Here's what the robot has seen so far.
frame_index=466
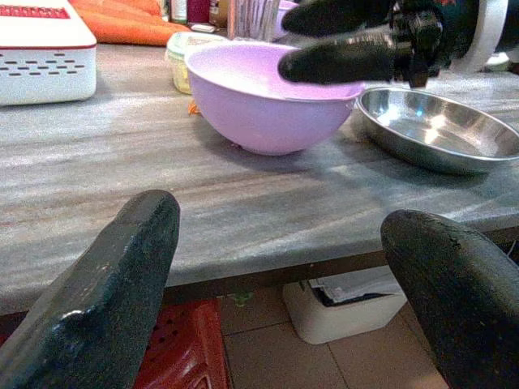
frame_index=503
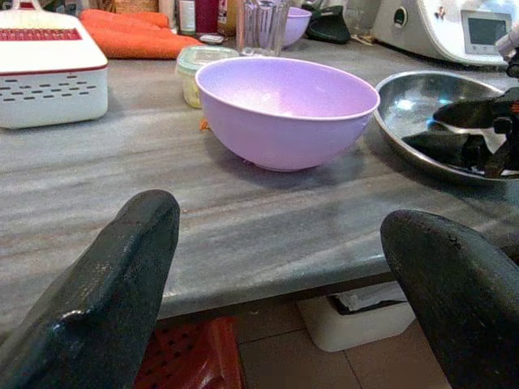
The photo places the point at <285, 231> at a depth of 7.9 inches.
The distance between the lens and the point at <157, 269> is 3.2 inches.
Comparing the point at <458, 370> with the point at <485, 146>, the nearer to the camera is the point at <458, 370>.
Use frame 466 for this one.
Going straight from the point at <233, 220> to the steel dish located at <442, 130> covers 10.0 inches.
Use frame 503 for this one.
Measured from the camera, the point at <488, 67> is 24.5 inches away.
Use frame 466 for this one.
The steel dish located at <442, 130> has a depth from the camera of 13.1 inches.
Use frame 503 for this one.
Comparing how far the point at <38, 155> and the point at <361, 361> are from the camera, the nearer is the point at <38, 155>.
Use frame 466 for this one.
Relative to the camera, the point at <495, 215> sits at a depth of 9.3 inches.
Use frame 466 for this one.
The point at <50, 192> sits 7.6 inches from the camera.
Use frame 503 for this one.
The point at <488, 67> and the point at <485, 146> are 19.1 inches apart.
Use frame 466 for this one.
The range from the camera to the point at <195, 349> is 16.0 inches.
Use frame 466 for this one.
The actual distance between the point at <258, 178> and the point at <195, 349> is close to 11.0 inches.
